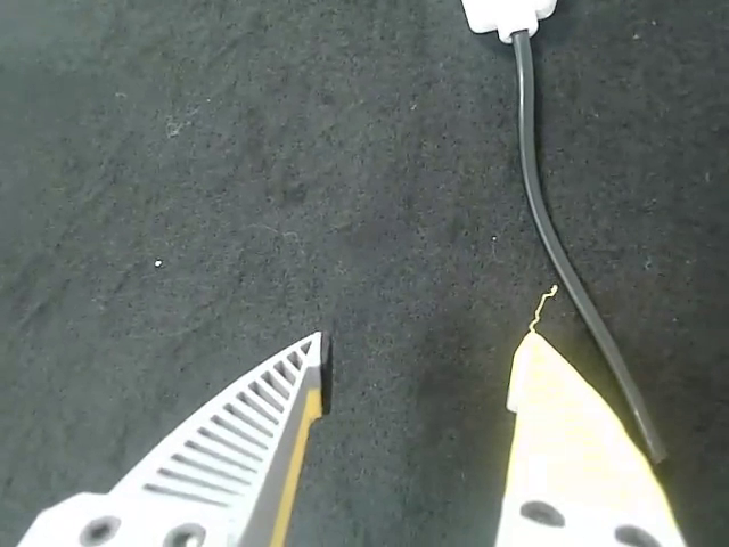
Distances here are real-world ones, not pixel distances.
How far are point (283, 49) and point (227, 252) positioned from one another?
0.08m

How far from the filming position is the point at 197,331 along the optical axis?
18.0cm

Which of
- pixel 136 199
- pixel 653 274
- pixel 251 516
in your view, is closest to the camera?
pixel 251 516

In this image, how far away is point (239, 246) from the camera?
0.18 metres

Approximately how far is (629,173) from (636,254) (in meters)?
0.03

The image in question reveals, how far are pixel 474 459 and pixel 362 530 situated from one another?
0.128 feet

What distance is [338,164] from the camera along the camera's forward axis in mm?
182

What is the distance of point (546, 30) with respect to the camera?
0.18 meters

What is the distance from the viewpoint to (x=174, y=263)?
18.9 cm

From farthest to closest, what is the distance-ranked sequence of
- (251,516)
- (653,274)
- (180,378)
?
(180,378) → (653,274) → (251,516)

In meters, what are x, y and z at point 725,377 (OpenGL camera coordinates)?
(0.101, -0.030, -0.140)

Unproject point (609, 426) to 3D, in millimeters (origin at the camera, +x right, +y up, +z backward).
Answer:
(47, -29, -96)

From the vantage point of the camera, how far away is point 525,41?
17.0cm

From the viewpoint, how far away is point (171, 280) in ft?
0.61

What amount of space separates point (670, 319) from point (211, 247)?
14.8 centimetres

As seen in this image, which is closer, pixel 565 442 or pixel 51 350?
pixel 565 442

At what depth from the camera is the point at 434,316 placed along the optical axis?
162 millimetres

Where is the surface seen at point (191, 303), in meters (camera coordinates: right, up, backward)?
(-0.057, -0.013, -0.183)

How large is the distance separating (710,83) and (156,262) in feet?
0.63

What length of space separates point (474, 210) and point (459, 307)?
3.2 centimetres

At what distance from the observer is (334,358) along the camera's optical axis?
6.57 inches

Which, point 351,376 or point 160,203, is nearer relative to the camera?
point 351,376

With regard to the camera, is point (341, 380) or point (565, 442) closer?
point (565, 442)
